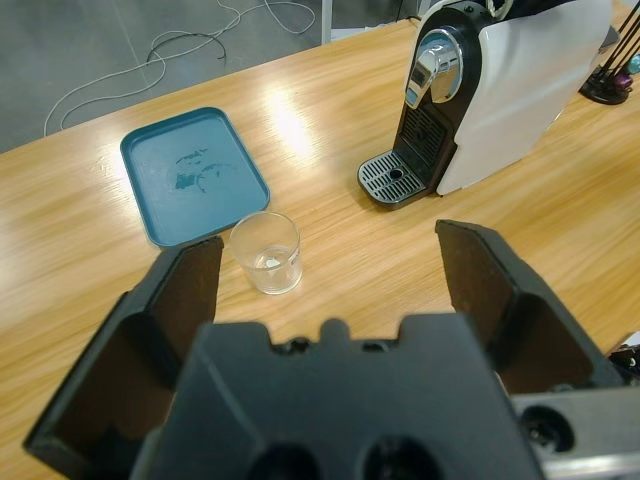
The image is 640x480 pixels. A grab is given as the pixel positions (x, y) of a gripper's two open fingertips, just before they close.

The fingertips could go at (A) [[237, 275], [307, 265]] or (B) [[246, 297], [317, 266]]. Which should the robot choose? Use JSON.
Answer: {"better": "A", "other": "slips"}

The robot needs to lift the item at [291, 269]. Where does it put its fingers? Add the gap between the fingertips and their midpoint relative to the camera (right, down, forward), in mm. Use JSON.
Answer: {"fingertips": [[241, 284], [311, 255]], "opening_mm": 86, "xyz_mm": [-57, 12, 342]}

